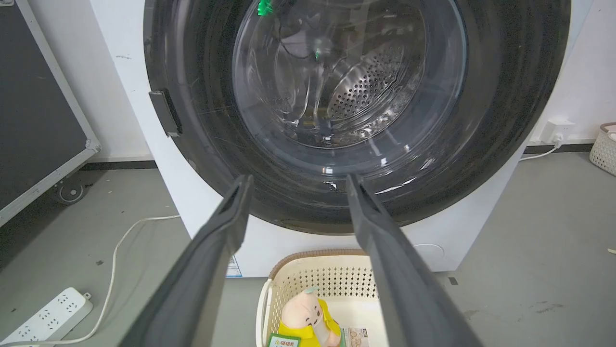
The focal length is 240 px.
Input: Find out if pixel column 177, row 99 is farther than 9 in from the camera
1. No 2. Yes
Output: 2
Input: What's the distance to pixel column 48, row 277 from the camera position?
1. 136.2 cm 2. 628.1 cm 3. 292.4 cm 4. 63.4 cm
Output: 4
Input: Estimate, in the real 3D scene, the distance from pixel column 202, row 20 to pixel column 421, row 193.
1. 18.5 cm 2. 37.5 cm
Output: 2
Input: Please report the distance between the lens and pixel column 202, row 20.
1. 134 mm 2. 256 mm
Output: 2
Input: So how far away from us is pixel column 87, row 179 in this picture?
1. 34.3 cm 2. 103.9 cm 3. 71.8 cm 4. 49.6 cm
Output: 2
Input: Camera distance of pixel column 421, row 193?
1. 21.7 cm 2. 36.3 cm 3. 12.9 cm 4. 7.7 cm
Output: 2
